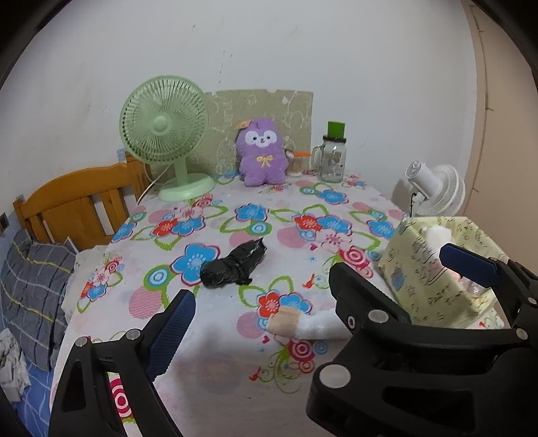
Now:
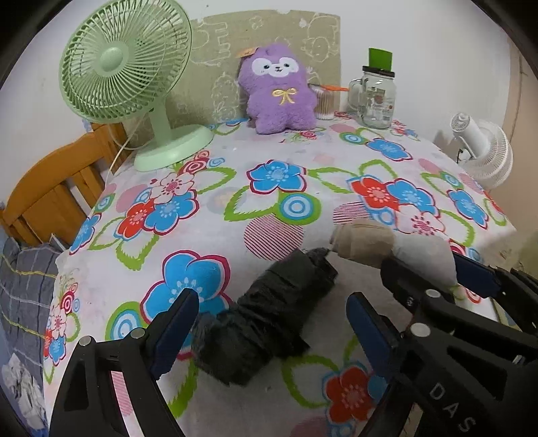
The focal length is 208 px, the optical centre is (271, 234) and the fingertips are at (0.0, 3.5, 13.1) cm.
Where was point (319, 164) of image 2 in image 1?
[278, 207]
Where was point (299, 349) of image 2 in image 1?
[247, 282]
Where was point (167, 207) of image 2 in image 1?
[186, 223]
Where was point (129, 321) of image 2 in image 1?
[162, 273]
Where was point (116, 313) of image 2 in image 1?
[152, 269]
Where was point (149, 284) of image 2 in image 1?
[175, 257]
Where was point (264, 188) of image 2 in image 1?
[243, 218]
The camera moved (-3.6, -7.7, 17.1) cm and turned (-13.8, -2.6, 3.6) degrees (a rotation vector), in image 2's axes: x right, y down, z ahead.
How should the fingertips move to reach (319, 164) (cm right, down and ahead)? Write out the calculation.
In image 1: (278, 207)
Lens distortion: too large to triangulate
Depth ≈ 26.6 cm
Right of the camera ≈ 6.7 cm
Down from the camera ≈ -9.6 cm
From the fingertips = (right, down, depth) - fingertips = (6.7, -9.6, 26.6) - (0.0, 3.5, 13.1) = (6.7, -13.1, 13.5) cm
Between the fingers? no
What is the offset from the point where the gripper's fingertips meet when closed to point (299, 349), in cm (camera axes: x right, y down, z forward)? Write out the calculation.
In image 1: (247, 282)
Lens distortion: too large to triangulate
Depth ≈ 11.9 cm
Right of the camera ≈ 1.8 cm
Down from the camera ≈ 7.5 cm
From the fingertips = (right, down, depth) - fingertips = (1.8, 7.5, 11.9) - (0.0, 3.5, 13.1) = (1.8, 4.0, -1.2) cm
Between the fingers? no
